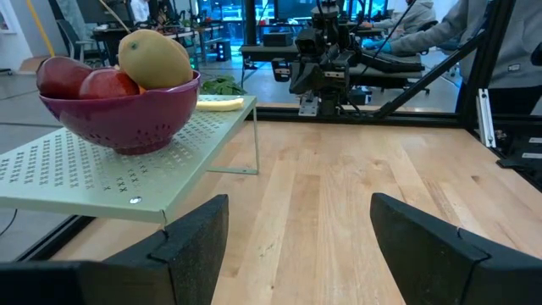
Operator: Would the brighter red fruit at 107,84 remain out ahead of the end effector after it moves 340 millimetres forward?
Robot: no
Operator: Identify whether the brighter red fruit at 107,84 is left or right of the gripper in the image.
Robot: left
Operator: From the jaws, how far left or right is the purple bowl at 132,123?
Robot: left 13.4 centimetres
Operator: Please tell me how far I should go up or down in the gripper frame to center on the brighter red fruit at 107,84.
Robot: up 3.3 centimetres
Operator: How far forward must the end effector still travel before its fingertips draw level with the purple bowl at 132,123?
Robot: approximately 13.8 centimetres
